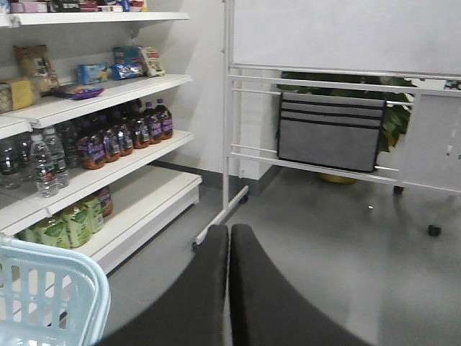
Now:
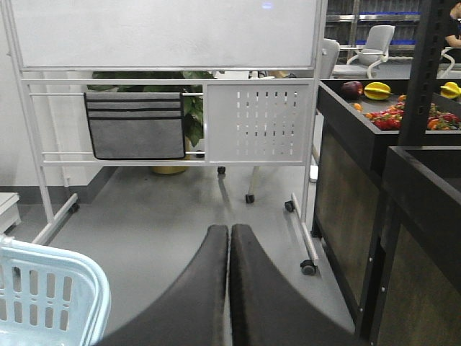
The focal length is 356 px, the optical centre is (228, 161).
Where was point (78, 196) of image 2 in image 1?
[248, 188]
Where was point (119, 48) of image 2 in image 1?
[327, 49]
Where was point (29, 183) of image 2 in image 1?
[208, 168]
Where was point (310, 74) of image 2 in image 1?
out of view
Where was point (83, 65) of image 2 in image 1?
[287, 65]
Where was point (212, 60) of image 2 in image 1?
[435, 67]
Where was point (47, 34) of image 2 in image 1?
[258, 32]
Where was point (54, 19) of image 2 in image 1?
[268, 17]
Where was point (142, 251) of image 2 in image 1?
[307, 261]
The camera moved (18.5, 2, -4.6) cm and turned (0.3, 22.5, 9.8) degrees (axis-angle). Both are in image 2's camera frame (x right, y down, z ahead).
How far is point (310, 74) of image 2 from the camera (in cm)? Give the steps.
Match in image 1: out of view, so can't triangulate
Estimated depth ≈ 150.4 cm
